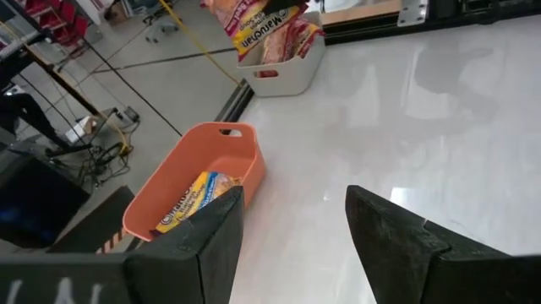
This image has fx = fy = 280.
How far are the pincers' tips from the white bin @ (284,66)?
0.429 m
